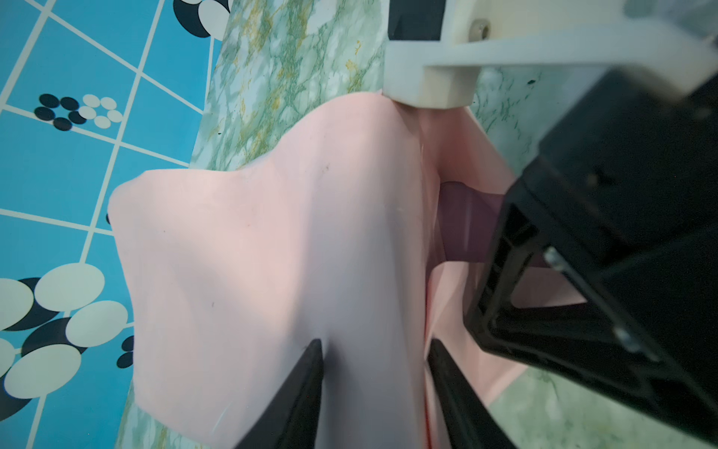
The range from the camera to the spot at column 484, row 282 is 3.5in.
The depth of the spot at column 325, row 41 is 10.2in.
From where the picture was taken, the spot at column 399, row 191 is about 3.6in away.
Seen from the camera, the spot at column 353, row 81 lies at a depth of 8.9in.
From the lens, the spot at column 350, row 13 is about 9.7in away.
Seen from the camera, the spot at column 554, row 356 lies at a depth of 3.2in.
